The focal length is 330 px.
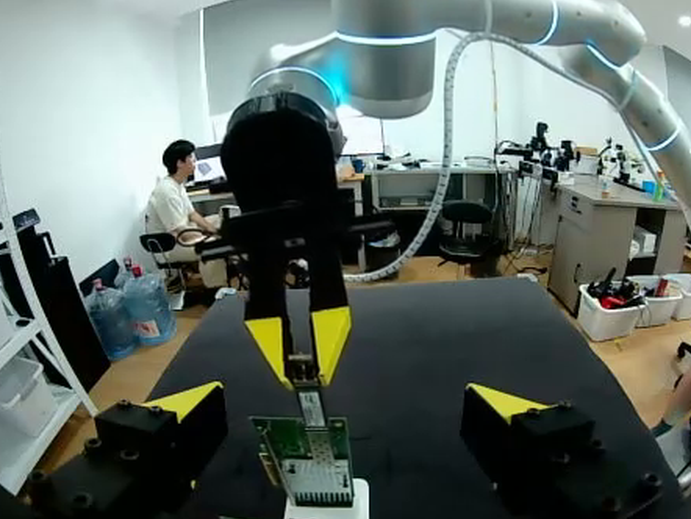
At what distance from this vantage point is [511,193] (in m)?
2.438

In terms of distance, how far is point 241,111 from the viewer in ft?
0.556

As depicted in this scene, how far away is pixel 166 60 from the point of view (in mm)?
2426

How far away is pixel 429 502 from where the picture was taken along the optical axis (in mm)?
247

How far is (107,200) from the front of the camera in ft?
6.405

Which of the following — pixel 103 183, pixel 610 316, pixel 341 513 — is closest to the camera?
pixel 341 513

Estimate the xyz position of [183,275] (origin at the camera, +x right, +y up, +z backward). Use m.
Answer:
(-1.220, -0.118, -2.273)

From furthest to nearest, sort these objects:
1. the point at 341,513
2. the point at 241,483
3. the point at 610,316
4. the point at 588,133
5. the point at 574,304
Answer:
the point at 588,133, the point at 574,304, the point at 610,316, the point at 241,483, the point at 341,513

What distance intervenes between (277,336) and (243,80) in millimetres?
3178

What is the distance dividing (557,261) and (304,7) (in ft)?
9.669

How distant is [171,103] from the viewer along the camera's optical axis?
2.624m

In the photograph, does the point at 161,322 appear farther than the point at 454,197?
No

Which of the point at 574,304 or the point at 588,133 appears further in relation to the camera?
the point at 588,133

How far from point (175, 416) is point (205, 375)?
0.433m

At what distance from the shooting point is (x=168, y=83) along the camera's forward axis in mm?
2526

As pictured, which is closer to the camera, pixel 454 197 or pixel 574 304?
pixel 574 304

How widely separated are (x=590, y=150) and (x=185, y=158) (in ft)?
10.439

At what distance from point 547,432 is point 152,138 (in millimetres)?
3154

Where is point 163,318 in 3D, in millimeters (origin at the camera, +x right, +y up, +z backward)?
(-1116, -354, -1776)

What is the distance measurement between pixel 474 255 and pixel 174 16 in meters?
3.501

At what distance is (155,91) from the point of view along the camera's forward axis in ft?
7.751

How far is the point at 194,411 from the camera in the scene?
0.264 feet

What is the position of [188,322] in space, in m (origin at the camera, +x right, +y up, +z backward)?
(-1.043, -0.416, -1.982)
